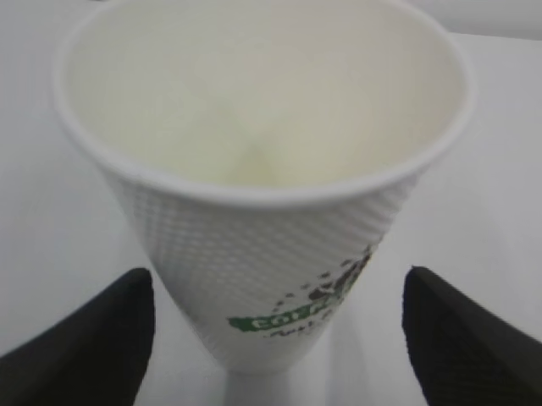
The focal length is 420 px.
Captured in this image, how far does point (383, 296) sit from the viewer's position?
0.589ft

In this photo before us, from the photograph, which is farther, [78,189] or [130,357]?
[78,189]

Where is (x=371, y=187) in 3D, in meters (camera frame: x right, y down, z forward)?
(0.016, 0.000, 0.066)

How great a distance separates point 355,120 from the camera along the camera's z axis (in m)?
0.13

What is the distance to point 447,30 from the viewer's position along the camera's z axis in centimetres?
37.4

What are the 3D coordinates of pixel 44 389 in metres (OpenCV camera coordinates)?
(-0.036, 0.032, 0.066)

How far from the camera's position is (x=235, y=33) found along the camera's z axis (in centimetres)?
12.6

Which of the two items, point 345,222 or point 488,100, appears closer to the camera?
point 345,222

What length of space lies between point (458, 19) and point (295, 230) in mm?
369

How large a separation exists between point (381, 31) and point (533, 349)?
3.27 inches

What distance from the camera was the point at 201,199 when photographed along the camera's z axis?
0.06 m

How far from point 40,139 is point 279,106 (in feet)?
0.53

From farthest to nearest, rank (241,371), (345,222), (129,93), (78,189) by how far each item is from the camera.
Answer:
(78,189) > (241,371) > (129,93) > (345,222)

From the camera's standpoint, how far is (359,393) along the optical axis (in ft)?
0.50

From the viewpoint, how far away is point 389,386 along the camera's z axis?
15.4 cm

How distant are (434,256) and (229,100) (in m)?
0.12

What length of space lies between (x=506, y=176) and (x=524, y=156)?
24mm

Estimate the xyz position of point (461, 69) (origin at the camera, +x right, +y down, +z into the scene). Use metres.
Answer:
(0.040, -0.025, 0.088)

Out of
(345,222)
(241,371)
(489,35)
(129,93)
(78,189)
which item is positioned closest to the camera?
(345,222)

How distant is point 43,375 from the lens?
68 millimetres

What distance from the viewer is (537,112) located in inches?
10.87

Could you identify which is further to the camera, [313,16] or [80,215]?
[80,215]

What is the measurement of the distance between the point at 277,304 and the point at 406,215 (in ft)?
0.43
